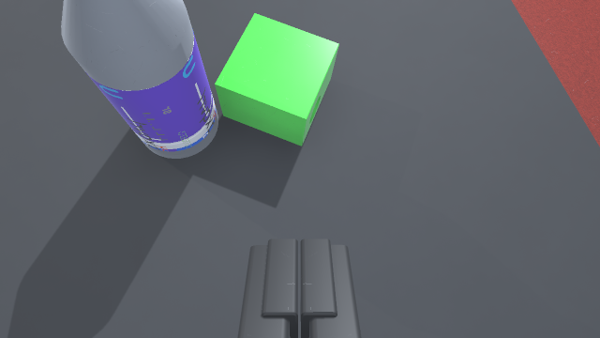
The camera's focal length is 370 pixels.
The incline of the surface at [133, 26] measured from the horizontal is 60 deg.
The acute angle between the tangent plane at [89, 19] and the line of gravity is 30 deg.
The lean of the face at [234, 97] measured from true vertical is 1 deg.
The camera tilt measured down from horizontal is 70 deg.
